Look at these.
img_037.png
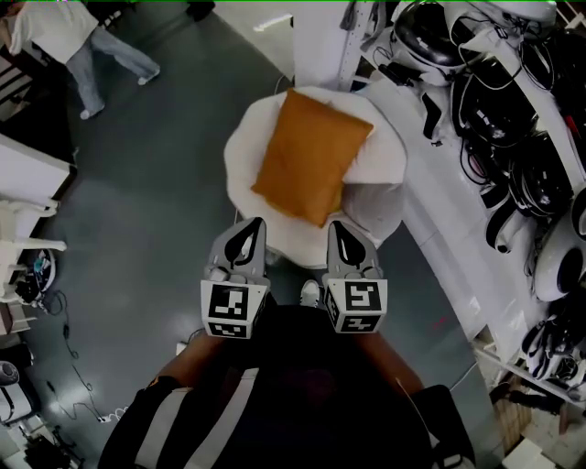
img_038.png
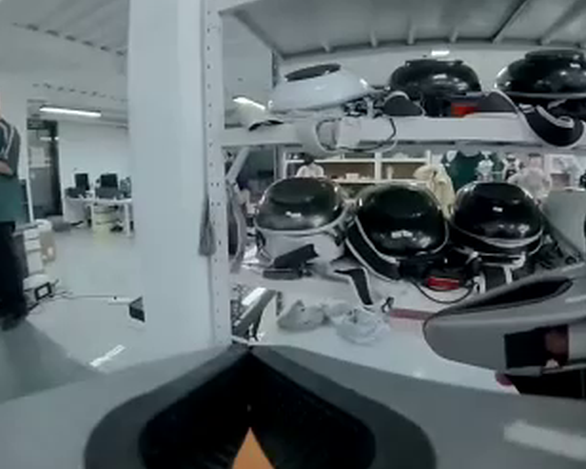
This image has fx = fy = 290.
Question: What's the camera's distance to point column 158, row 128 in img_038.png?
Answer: ~28.6 in.

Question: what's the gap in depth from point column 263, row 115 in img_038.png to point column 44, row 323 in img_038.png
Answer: ~49.6 in.

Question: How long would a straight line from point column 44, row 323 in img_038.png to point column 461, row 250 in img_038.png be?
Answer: ~117.4 in.

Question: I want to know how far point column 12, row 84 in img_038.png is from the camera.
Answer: ~91.2 in.

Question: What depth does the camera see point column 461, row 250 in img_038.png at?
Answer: ~30.9 in.

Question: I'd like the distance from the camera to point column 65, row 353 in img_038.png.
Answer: ~53.1 in.

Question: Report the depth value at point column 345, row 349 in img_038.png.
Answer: ~44.0 in.

